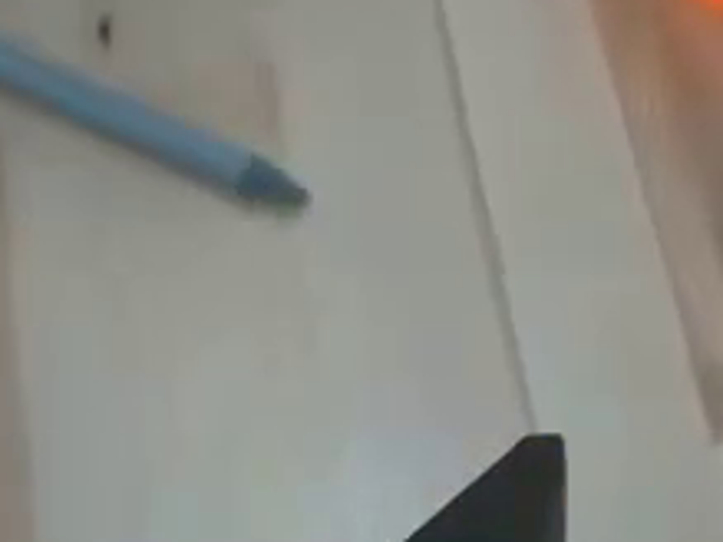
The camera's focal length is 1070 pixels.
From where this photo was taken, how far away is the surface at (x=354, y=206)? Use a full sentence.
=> The range from the camera to the surface at (x=354, y=206) is 229 millimetres.
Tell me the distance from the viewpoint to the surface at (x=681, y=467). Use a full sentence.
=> The distance between the lens and the surface at (x=681, y=467) is 226 millimetres.
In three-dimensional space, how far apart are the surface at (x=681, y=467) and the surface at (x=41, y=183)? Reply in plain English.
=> Straight-line distance, the surface at (x=681, y=467) to the surface at (x=41, y=183): 140 millimetres.
